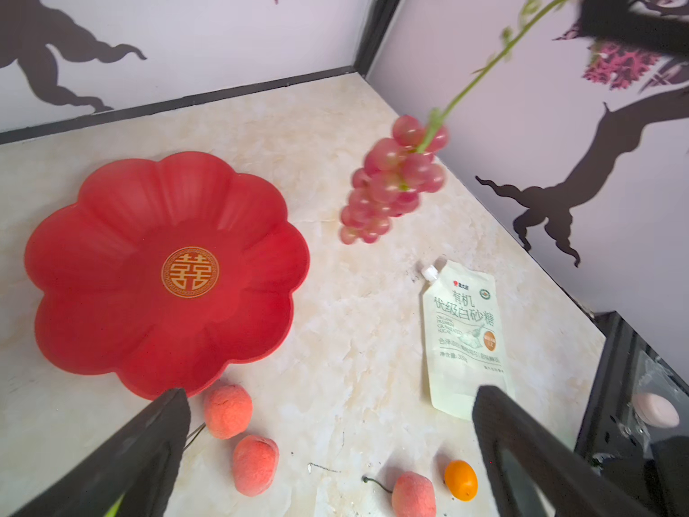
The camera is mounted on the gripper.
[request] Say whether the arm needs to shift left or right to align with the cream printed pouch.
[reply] right
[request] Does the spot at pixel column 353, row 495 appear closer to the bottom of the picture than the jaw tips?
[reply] yes
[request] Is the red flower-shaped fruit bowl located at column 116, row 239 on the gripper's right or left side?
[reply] left
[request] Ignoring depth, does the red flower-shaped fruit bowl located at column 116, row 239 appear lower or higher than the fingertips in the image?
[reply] higher
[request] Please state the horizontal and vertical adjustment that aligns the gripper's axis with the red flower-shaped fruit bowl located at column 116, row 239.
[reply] 225 millimetres left, then 62 millimetres down
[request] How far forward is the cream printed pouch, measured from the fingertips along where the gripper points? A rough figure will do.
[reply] 250 millimetres
